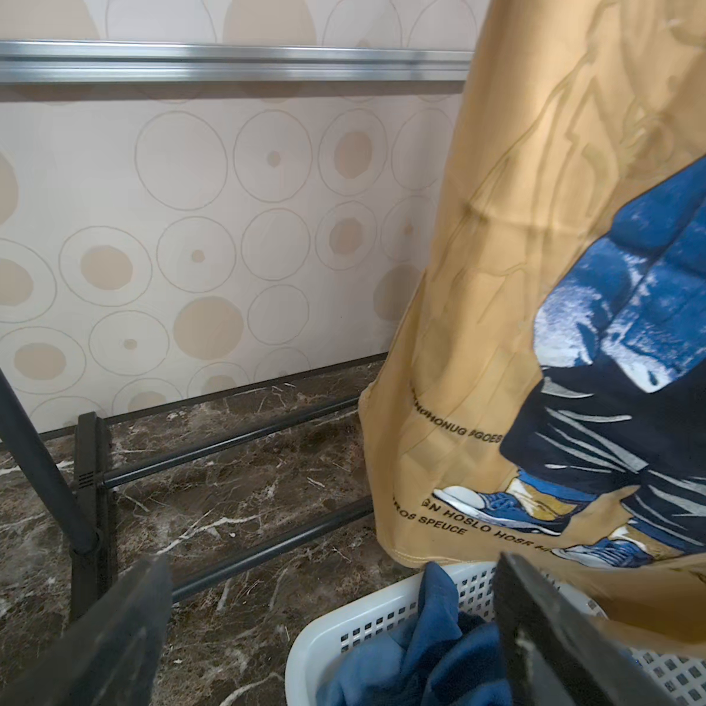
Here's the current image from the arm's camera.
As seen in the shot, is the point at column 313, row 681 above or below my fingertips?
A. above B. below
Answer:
B
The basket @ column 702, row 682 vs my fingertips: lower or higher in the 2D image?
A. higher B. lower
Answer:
B
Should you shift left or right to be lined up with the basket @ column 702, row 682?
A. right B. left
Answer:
A
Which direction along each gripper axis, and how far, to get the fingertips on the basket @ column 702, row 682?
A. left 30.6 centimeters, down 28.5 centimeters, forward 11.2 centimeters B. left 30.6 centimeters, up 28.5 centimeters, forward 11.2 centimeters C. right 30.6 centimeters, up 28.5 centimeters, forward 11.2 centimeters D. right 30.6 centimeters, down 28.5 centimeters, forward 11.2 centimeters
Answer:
D
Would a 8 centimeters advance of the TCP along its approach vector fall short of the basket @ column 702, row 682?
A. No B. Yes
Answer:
B
